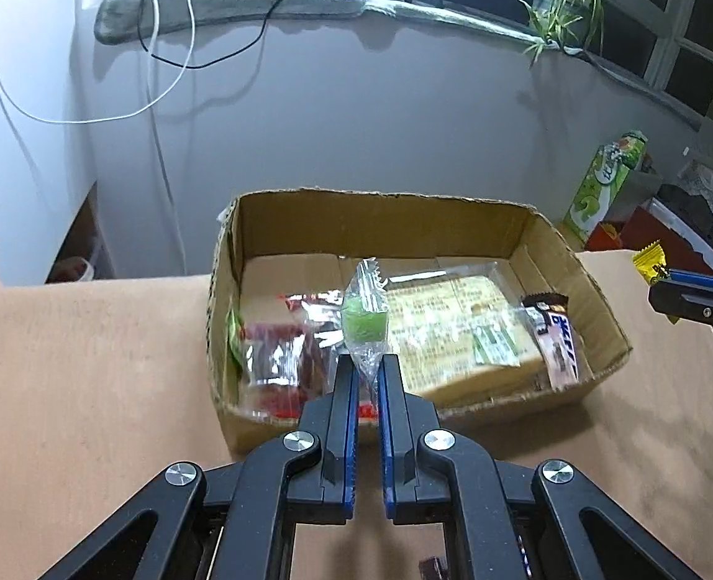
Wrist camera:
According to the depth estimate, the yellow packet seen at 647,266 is 17 cm from the camera.
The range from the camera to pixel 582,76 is 61 cm.
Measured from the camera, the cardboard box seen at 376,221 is 29 cm away.
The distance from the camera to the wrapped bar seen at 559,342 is 24 cm.
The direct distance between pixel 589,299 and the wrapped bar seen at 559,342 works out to 5 cm.
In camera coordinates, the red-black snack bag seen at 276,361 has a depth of 20 cm.
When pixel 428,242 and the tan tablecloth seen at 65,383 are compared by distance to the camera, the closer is the tan tablecloth seen at 65,383.
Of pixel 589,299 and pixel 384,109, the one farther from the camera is pixel 384,109.
